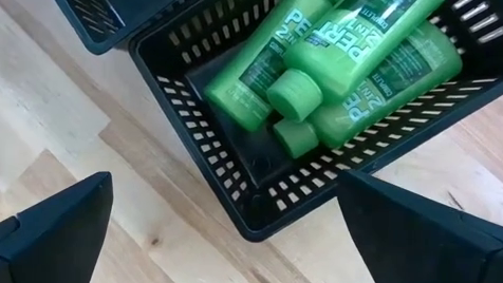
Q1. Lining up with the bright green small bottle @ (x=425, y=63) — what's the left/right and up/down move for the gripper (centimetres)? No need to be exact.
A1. right by 10, then up by 3

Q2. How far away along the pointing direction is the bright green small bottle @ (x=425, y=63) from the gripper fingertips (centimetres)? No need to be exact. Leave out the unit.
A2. 8

